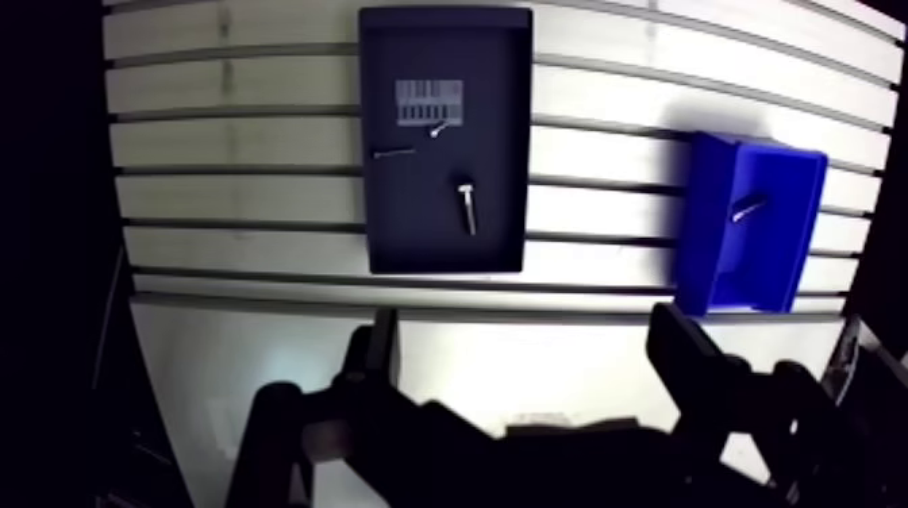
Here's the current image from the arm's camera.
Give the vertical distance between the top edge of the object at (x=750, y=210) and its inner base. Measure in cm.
6.5

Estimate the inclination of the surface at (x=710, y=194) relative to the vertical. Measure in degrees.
1

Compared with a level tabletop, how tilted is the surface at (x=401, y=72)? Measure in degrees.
1

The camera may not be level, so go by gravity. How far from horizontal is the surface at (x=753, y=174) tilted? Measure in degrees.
8

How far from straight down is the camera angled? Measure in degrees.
22

